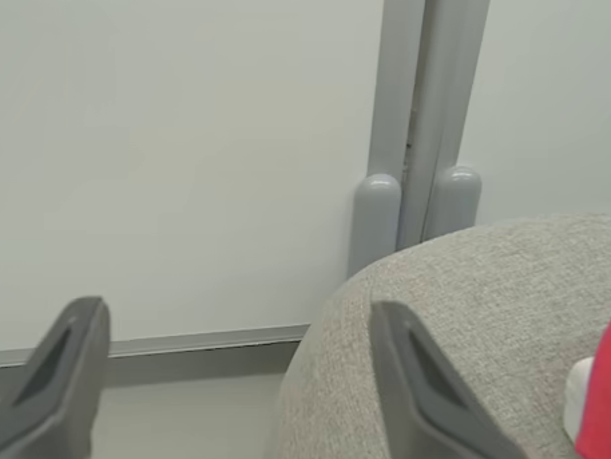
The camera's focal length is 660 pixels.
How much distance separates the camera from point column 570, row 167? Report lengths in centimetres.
57.4 centimetres

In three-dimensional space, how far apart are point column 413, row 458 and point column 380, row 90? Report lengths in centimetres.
44.0 centimetres

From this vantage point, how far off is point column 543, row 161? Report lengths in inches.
22.3 inches

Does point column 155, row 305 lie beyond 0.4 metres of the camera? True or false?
true

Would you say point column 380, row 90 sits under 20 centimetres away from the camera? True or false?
false

